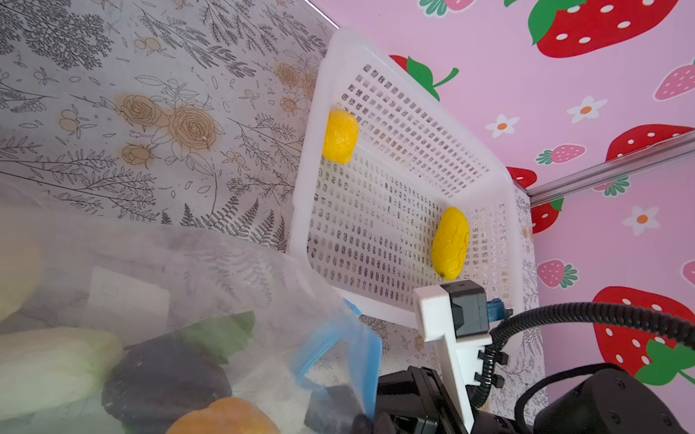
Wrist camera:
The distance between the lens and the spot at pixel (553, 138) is 26.1 in.
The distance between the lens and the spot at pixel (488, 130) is 26.4 in.
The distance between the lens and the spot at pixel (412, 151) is 18.2 in.
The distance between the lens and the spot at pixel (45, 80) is 10.7 in.
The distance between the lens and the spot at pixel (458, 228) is 18.5 in.
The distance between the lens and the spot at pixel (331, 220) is 15.4 in.
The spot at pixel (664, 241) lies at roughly 23.0 in from the camera.
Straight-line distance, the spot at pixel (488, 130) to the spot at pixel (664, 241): 16.1 in.
